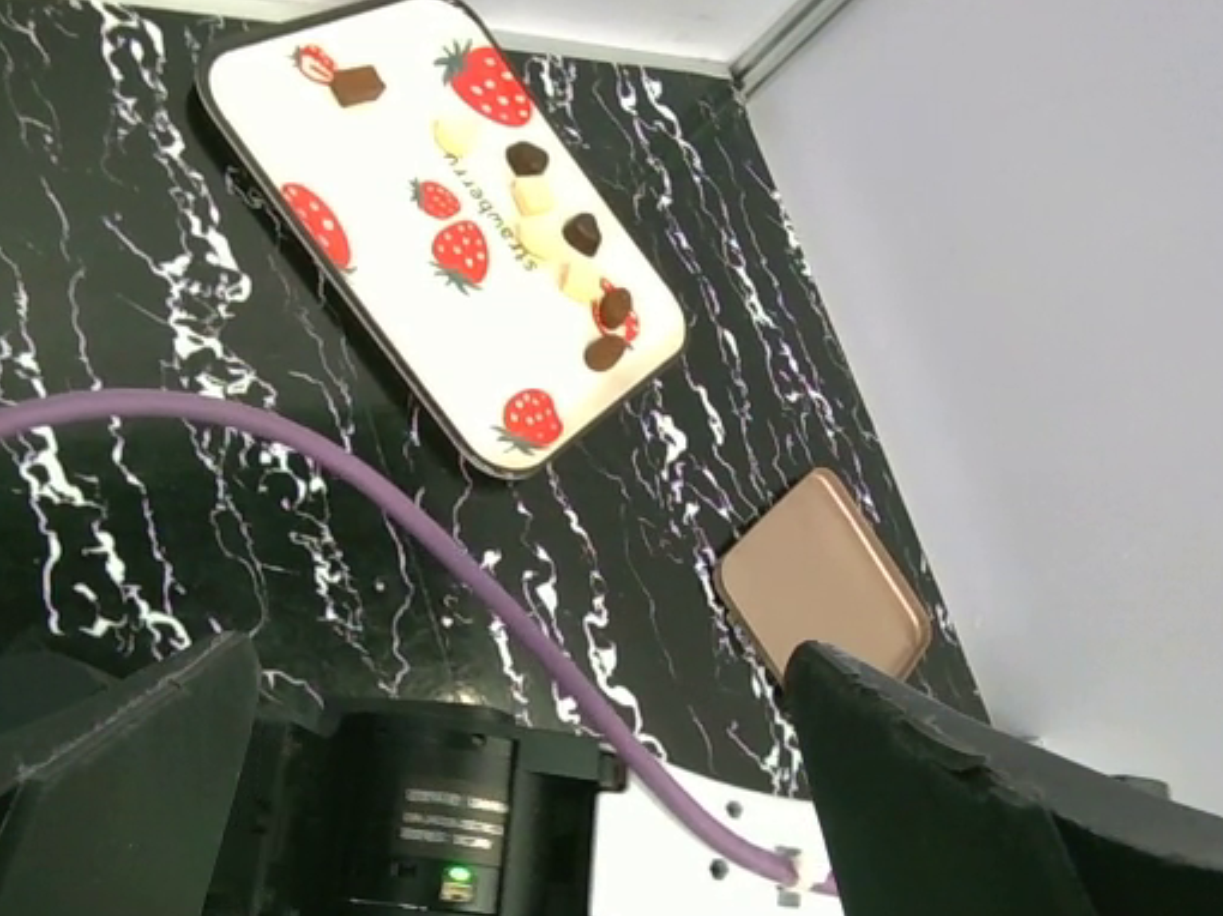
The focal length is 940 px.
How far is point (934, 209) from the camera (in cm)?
85.6
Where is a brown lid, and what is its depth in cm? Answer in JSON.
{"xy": [809, 576], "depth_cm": 77.8}
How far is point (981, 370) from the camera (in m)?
0.85
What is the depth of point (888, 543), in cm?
85.4
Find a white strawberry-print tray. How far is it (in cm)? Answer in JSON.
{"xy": [377, 116], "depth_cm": 67.9}
